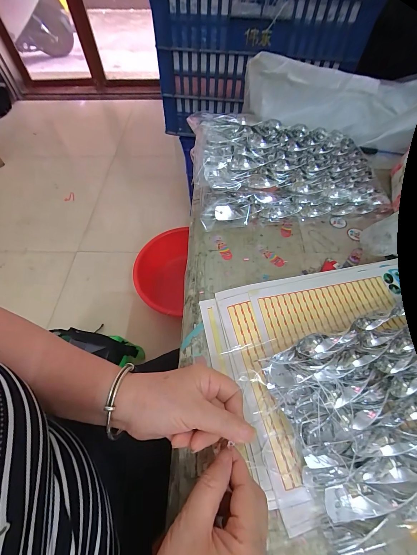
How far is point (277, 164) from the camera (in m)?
0.393
